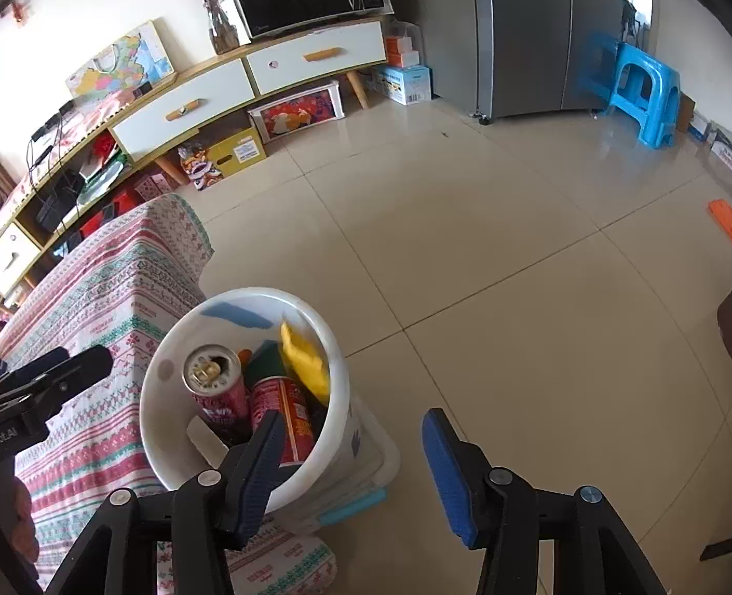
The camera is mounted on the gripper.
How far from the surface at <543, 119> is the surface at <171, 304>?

Approximately 136.7cm.

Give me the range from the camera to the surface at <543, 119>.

99.6cm, roughly.

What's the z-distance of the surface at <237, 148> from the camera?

Close to 93.6cm.

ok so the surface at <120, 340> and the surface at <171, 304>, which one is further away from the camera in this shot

Looks like the surface at <171, 304>.

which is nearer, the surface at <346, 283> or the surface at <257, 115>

Looks like the surface at <346, 283>.

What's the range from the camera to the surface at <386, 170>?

Close to 86.2cm.

